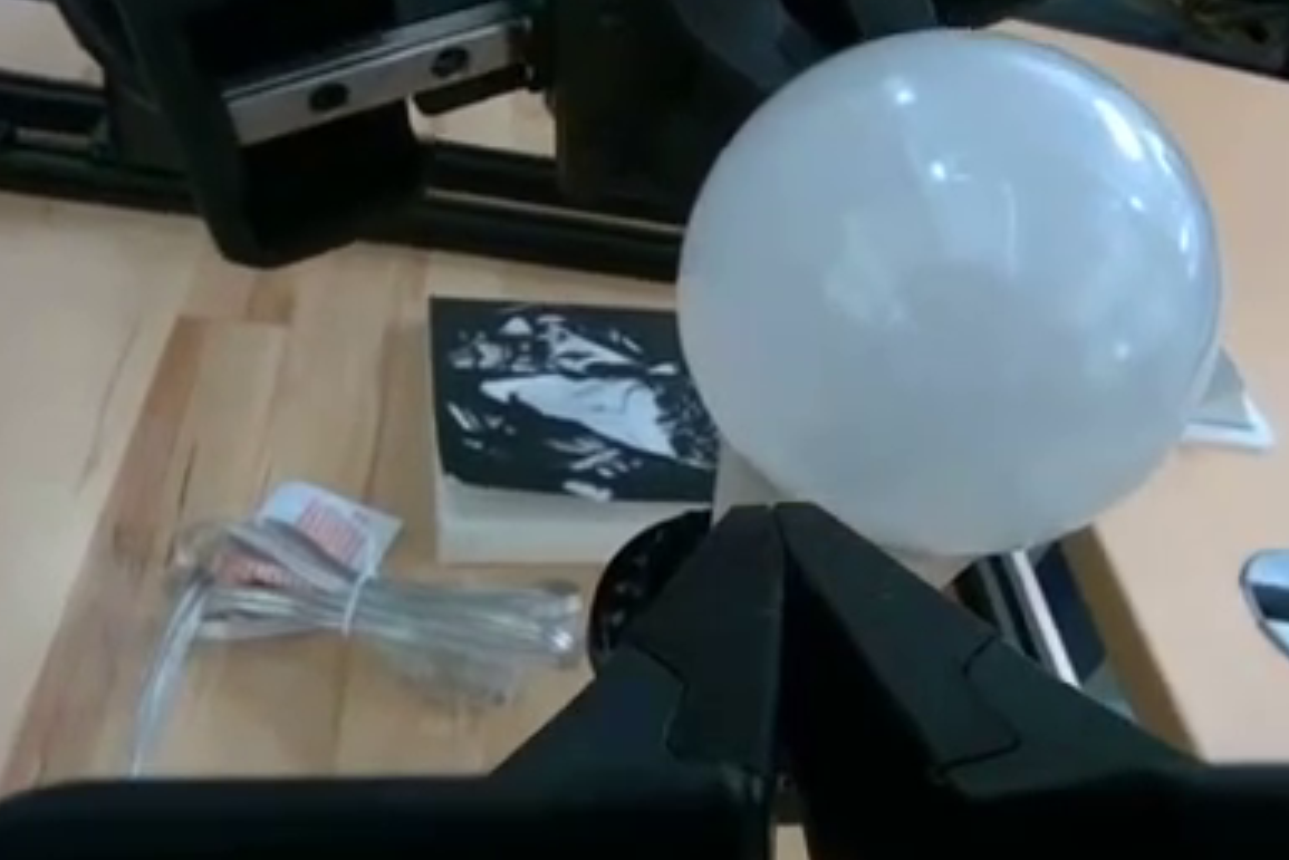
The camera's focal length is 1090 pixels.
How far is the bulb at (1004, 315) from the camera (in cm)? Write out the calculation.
Actual span ≈ 6.6 cm
Opposite edges: (714, 165), (1190, 412)
Span in the image = sqrt((1190 - 714)^2 + (412 - 165)^2) = 536 px
Depth = focal length * actual span / span in the image = 1090 * 6.6 / 536 = 13.4 cm
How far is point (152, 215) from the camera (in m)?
0.514
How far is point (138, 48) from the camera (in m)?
0.145
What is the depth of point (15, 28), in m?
0.602
